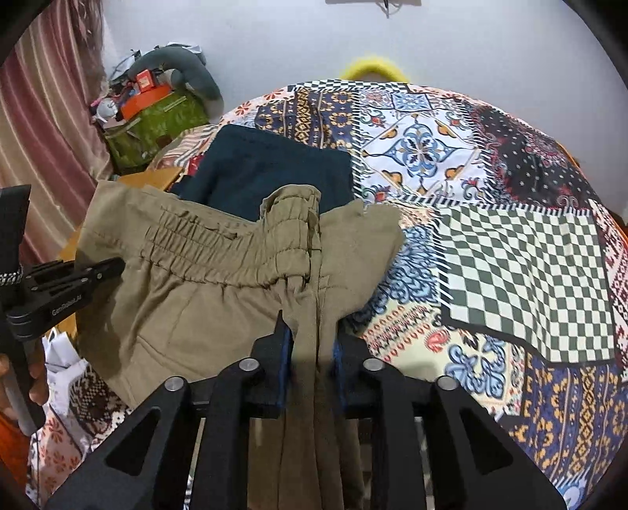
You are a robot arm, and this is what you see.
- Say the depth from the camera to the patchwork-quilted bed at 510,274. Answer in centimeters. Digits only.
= 16.3
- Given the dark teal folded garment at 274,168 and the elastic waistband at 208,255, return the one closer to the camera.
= elastic waistband
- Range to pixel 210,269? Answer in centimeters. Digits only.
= 16.7
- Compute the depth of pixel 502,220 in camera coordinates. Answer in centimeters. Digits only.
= 21.5
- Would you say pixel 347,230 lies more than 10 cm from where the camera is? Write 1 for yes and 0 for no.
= 1
